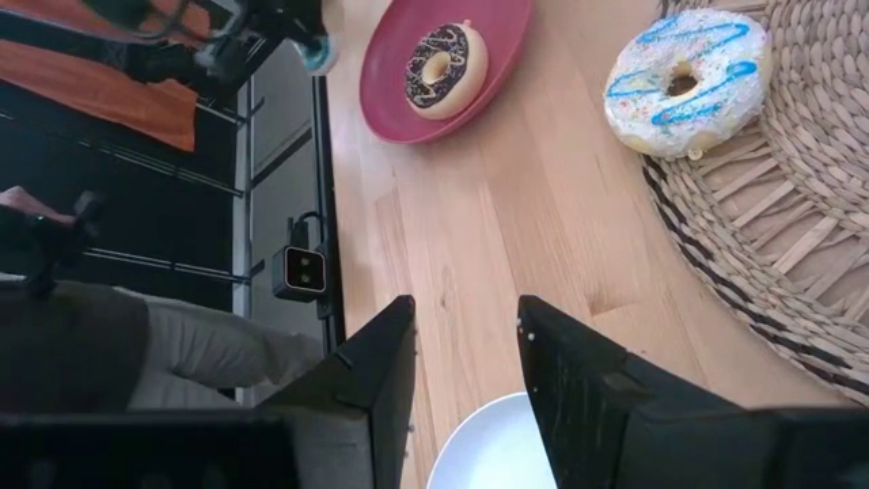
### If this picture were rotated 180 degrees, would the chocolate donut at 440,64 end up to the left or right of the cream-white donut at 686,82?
right

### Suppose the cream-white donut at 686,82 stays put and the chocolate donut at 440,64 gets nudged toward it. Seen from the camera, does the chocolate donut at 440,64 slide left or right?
right

